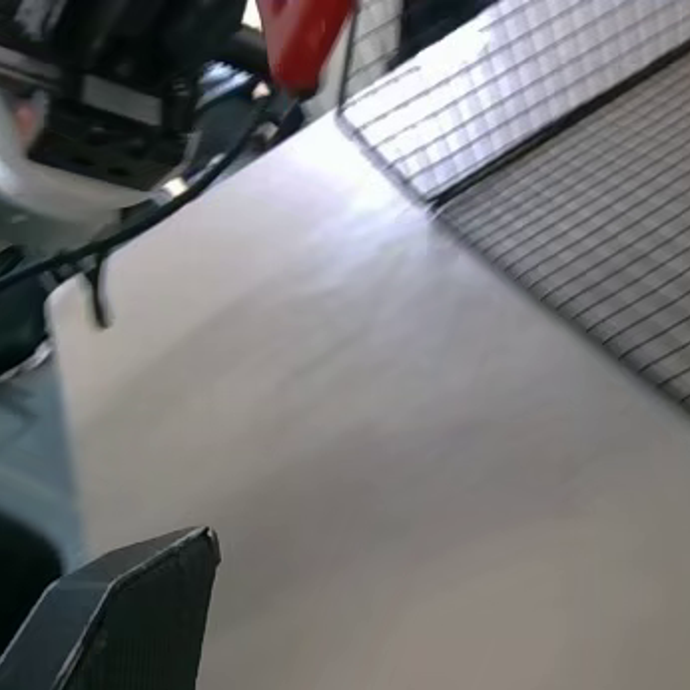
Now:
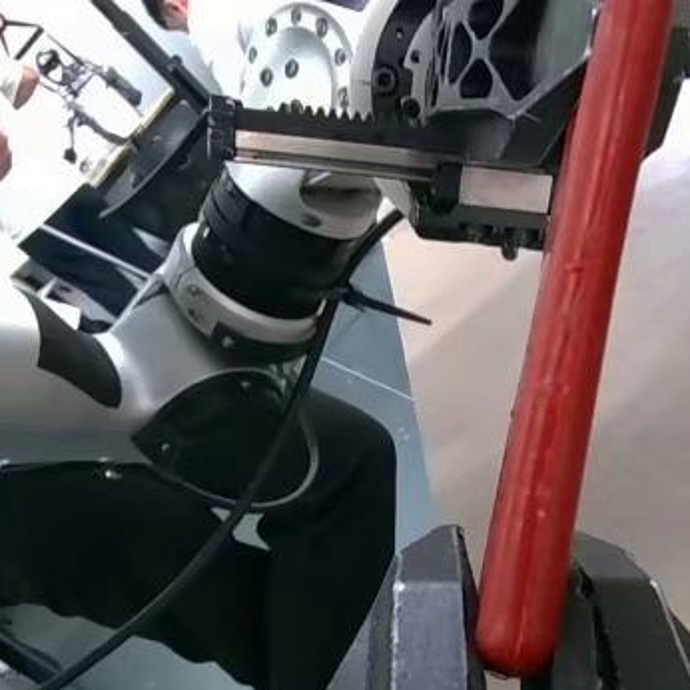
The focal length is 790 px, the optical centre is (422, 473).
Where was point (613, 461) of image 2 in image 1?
[274, 522]
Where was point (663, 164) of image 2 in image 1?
[326, 276]
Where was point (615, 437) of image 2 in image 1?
[276, 501]
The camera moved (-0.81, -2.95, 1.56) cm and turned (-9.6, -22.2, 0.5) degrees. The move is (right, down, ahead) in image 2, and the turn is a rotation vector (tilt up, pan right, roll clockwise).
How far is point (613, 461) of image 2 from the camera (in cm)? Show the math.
Same point in image 1: (274, 522)
Lens distortion: small
With the camera's turn undone = (274, 522) rotated by (9.6, 22.2, -0.5) degrees = (585, 387)
Shift in y = 387 − 461 = -74 px
Pixels from centre = 387 − 473 = -86 px
Depth = (focal length × move down − pixels from centre × move ahead) ÷ shift = (790 × (-2.95) − (-86) × 1.56) ÷ (-74) = (-2330.5 − (-134.16)) ÷ (-74) = -2196.34 ÷ (-74) = 29.7 cm
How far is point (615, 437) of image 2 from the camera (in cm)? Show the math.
Same point in image 1: (276, 501)
Lens distortion: small
With the camera's turn undone = (276, 501) rotated by (9.6, 22.2, -0.5) degrees = (586, 366)
Shift in y = 366 − 437 = -71 px
Pixels from centre = 366 − 473 = -107 px
Depth = (focal length × move down − pixels from centre × move ahead) ÷ shift = (790 × (-2.95) − (-107) × 1.56) ÷ (-71) = (-2330.5 − (-166.92)) ÷ (-71) = -2163.58 ÷ (-71) = 30.5 cm
